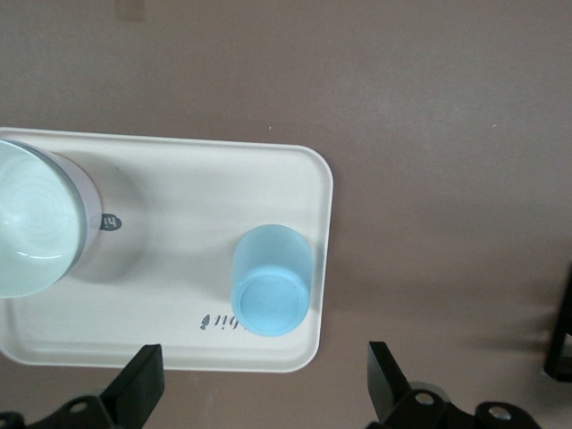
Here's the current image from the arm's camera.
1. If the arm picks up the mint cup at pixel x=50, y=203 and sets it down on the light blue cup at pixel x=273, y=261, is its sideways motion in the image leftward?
no
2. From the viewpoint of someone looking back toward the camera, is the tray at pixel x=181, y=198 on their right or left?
right
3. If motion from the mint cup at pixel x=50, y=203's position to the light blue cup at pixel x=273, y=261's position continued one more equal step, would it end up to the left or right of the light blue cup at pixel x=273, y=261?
right
